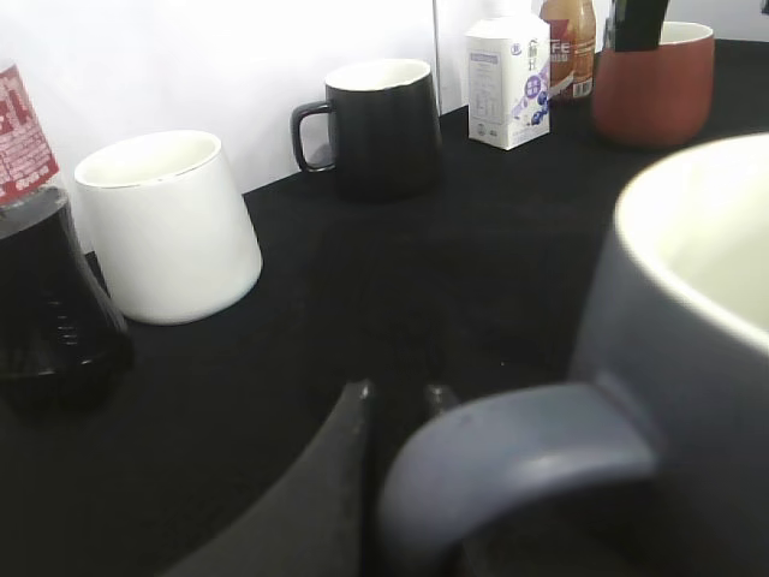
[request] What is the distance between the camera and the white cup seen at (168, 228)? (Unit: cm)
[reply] 31.0 cm
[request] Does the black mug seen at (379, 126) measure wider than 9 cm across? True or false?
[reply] true
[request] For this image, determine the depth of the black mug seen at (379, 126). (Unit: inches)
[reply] 16.5 in
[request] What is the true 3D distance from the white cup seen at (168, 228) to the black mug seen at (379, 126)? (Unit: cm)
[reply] 17.4 cm
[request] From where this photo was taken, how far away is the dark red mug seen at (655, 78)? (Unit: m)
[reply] 0.439 m
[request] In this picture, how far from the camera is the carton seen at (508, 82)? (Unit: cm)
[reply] 47.5 cm
